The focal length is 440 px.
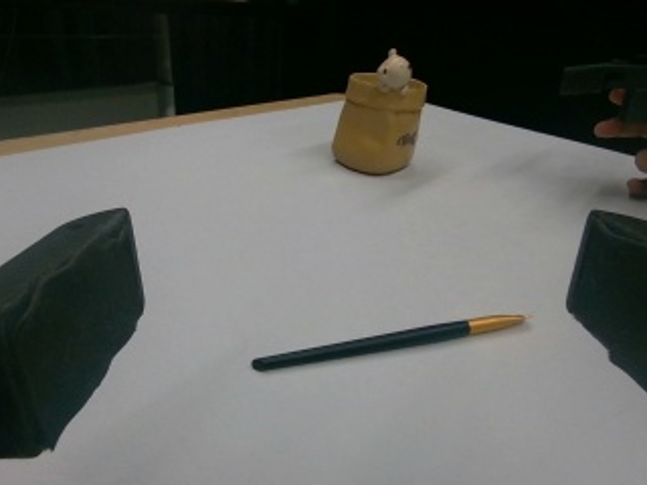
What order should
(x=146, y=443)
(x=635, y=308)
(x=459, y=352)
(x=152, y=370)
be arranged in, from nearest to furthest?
(x=635, y=308)
(x=146, y=443)
(x=152, y=370)
(x=459, y=352)

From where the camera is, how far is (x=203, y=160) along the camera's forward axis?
1.319 feet

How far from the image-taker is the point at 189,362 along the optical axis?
0.19m

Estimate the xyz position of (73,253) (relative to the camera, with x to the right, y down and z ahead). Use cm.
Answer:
(-3.7, 0.2, 6.5)

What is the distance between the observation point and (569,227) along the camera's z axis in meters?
0.36

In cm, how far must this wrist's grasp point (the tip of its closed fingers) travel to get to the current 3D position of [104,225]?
6.0

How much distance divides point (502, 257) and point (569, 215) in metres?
0.12

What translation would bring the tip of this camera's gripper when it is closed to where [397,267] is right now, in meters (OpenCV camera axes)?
(0.037, 0.014, 0.167)

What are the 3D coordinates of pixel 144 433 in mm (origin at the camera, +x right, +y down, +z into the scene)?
(-66, 71, 162)

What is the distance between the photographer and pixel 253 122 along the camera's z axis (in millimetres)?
524

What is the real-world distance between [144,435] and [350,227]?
0.652 ft

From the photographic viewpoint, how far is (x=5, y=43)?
1.61 meters

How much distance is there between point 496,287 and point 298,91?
4.815 ft

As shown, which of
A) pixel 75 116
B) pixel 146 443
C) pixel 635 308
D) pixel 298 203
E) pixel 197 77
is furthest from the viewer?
pixel 197 77

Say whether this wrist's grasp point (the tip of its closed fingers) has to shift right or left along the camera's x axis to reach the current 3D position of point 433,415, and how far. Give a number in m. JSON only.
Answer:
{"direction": "right", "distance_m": 0.036}

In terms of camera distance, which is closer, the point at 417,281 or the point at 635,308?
the point at 635,308

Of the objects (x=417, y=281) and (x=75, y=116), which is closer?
(x=417, y=281)

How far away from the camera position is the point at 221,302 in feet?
0.76

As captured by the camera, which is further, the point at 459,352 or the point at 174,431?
the point at 459,352

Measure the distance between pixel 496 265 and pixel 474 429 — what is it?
14.1 cm

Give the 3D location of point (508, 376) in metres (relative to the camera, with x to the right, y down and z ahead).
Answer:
(0.087, 0.063, 0.206)

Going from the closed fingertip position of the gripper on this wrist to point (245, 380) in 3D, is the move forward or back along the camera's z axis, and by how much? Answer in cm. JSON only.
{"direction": "forward", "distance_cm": 7.7}

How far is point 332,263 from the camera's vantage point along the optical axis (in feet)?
0.90

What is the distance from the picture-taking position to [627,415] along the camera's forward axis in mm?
192

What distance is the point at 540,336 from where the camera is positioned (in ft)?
0.77

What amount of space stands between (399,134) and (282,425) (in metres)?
0.29

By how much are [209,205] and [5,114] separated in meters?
1.57
